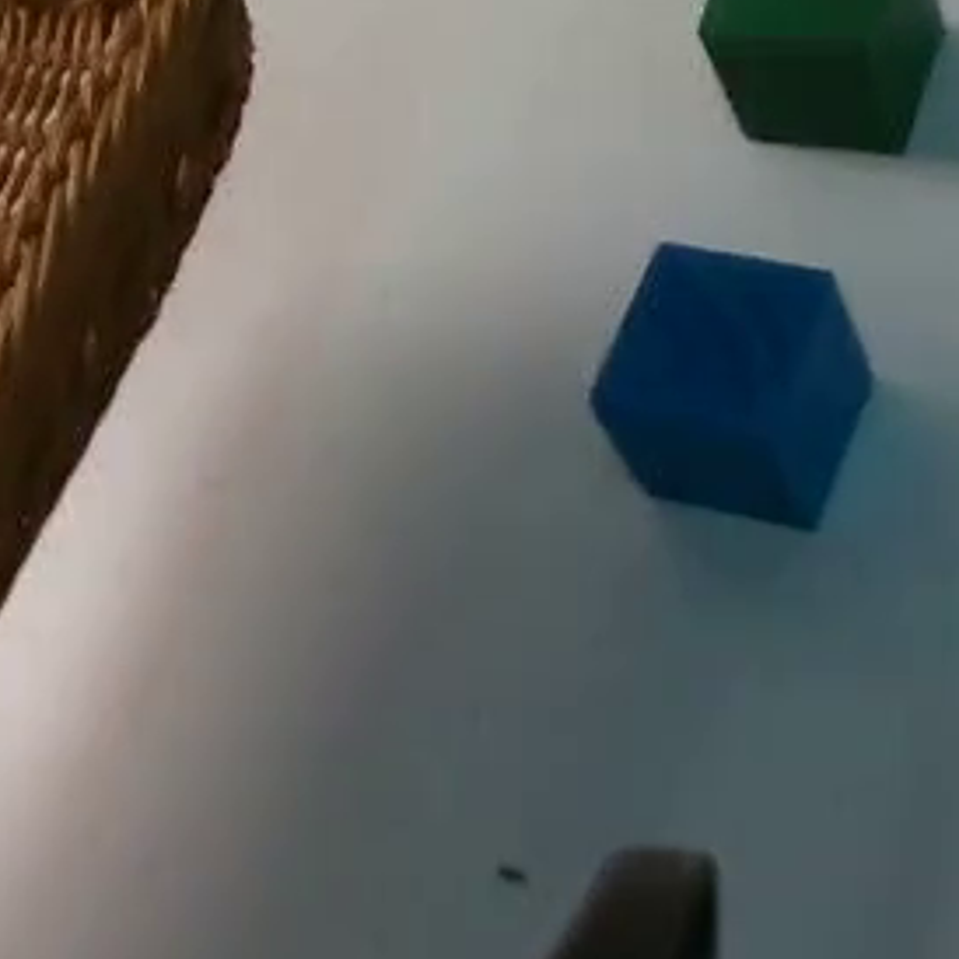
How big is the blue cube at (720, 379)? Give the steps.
Physical size ≈ 6.6 cm
Opposite edges: (611, 356), (857, 409)
Apparent size = √((857 - 611)² + (409 - 356)²) = 252 px
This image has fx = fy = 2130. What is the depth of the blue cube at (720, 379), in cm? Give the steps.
Depth = focal length · physical size / apparent size = 2130 · 6.6 / 252 = 55.8 cm
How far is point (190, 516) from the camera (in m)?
0.597
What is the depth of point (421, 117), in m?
0.656
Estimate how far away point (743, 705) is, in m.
0.524
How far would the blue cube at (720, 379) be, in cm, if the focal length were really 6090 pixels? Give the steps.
Depth = focal length · physical size / apparent size = 6090 · 6.6 / 252 = 159.5 cm
